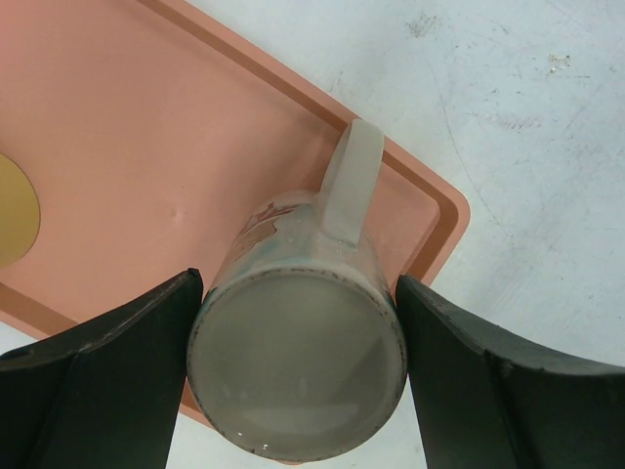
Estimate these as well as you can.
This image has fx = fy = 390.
Gripper pointing at the pink tray at (150, 126) with under 50 millimetres of offset from its axis?
a: Yes
b: No
b

Is the pale mug at (296, 359) less than 23 millimetres from where the fingers end?
a: No
b: Yes
a

Ignoring left-right and up-down, how far ahead of the fingers along the approach axis is the pink tray at (150, 126)?
a: 1057 millimetres
b: 126 millimetres
c: 520 millimetres
d: 256 millimetres
b

